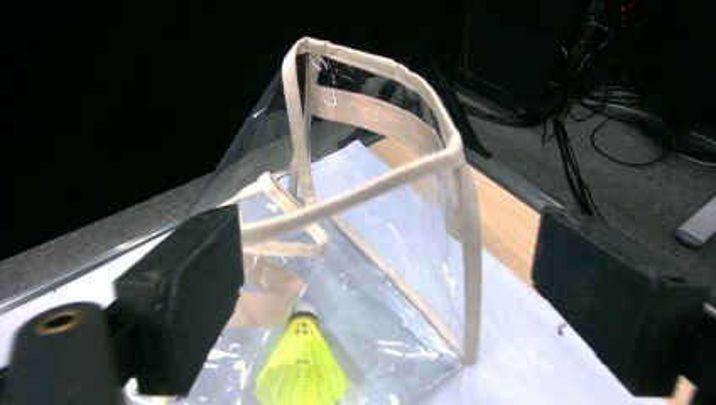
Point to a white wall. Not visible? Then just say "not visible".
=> not visible
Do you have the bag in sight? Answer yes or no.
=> Yes.
